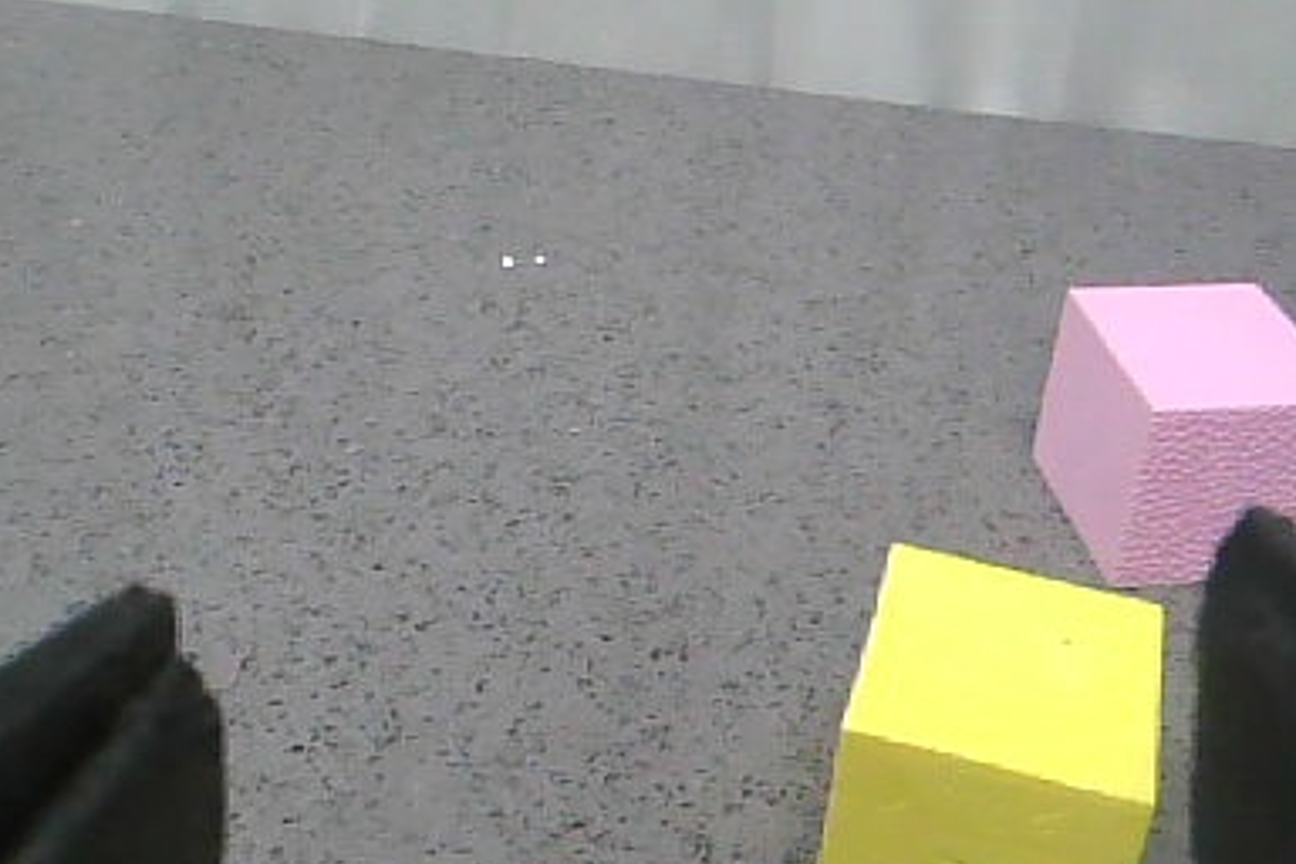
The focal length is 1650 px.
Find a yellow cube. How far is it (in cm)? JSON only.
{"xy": [1000, 734], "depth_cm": 31.8}
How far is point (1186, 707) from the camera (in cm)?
41.6
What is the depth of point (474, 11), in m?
0.728
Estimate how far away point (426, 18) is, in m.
0.732
